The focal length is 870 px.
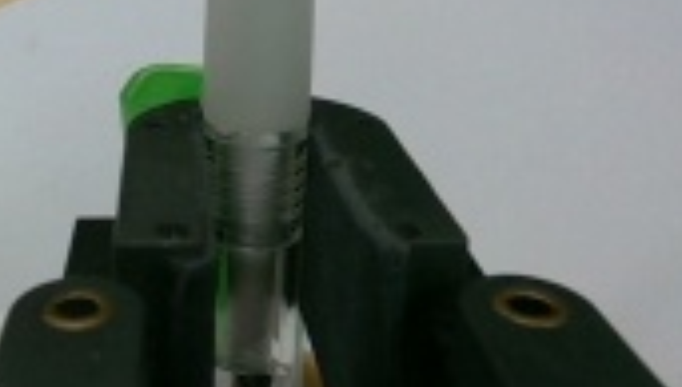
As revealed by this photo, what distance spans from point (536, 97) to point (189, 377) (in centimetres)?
24.4

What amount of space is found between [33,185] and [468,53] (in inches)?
6.18

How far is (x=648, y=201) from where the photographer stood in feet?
0.926

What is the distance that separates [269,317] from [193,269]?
2.3 cm

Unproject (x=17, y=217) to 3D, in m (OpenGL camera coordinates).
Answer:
(-0.094, -0.008, -0.244)

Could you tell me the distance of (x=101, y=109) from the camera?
27.5cm

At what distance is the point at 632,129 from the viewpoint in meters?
0.301

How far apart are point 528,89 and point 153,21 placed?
0.132 meters

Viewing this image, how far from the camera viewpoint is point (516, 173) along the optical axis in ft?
0.924

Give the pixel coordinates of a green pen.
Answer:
(145,97)

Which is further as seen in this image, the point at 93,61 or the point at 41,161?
the point at 93,61

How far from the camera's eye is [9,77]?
0.277 meters

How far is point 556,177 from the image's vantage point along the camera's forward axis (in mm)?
283

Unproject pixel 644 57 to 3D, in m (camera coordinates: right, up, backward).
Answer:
(0.104, 0.048, -0.324)

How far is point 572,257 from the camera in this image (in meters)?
0.265

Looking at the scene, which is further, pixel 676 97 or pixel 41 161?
pixel 676 97

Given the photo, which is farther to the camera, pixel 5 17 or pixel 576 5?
pixel 576 5

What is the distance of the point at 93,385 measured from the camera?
0.062 metres
